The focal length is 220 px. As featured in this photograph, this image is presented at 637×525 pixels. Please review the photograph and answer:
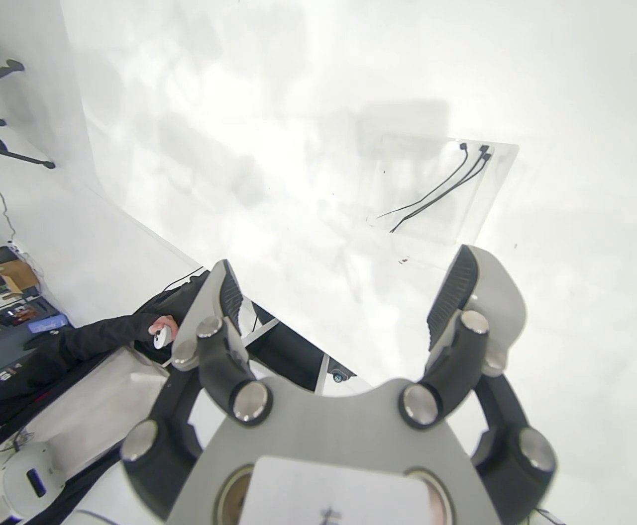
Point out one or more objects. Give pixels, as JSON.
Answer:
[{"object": "clear glossy plastic tray", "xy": [498, 164]}]

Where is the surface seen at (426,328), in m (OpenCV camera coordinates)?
(0.101, 0.095, 0.251)

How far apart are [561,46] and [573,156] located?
6.7 cm

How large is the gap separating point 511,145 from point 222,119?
26.6 cm

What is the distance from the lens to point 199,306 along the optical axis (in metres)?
0.091

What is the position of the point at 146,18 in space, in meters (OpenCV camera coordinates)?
(-0.192, -0.227, 0.220)

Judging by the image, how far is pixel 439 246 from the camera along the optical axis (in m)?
0.208

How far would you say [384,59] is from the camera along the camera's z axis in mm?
166

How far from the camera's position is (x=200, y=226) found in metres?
0.315

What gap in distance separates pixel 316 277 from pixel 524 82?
0.814ft

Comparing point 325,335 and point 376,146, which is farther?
point 325,335

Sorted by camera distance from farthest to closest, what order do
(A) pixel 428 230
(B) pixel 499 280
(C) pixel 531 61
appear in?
(A) pixel 428 230
(C) pixel 531 61
(B) pixel 499 280

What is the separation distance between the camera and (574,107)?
14.1cm

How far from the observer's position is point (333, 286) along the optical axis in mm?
276

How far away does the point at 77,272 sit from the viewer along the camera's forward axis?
2356mm

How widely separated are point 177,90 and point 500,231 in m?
0.350

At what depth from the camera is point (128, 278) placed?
2029 millimetres

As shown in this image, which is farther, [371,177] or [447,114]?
[371,177]
